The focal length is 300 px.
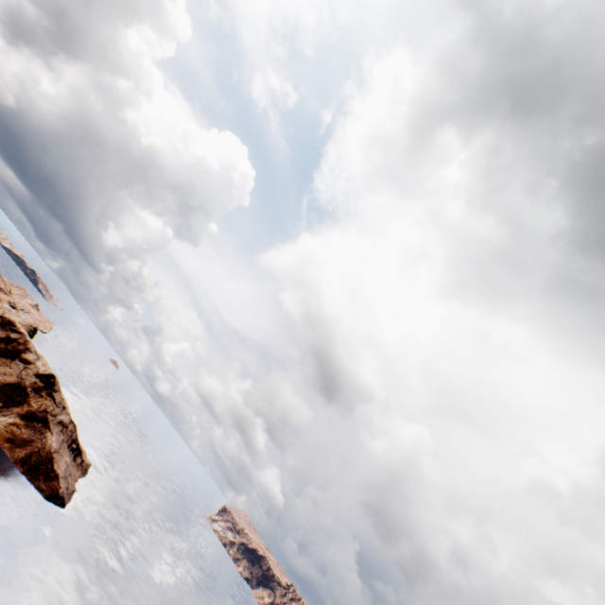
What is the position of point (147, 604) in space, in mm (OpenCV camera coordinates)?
(-27415, 53572, 53656)

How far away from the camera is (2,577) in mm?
32000

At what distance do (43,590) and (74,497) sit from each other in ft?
76.8

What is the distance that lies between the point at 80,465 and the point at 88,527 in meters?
15.2

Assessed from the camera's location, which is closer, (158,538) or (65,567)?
(65,567)

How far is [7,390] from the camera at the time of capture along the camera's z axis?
50.3 metres

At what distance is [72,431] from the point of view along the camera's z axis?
5881 cm

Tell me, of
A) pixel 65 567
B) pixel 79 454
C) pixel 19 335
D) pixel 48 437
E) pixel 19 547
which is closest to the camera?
pixel 19 547

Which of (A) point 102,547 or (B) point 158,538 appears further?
(B) point 158,538

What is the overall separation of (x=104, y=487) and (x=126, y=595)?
91.8 feet

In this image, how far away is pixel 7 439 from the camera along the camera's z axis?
4750 centimetres

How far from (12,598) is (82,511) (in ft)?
87.6

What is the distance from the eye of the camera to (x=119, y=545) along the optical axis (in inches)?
2312

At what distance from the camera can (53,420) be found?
52.9 metres

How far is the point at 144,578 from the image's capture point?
58.8 m

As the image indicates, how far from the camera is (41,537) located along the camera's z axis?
4112 centimetres

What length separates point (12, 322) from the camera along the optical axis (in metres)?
55.2

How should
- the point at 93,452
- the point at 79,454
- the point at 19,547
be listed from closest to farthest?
the point at 19,547 → the point at 79,454 → the point at 93,452

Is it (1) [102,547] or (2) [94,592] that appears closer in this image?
(2) [94,592]

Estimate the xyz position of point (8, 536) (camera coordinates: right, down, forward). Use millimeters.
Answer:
(-35257, 28013, 36219)

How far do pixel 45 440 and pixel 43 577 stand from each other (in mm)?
20413

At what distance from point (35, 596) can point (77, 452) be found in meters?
32.9

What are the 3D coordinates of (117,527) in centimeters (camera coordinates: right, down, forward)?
(-3855, 4702, 6309)
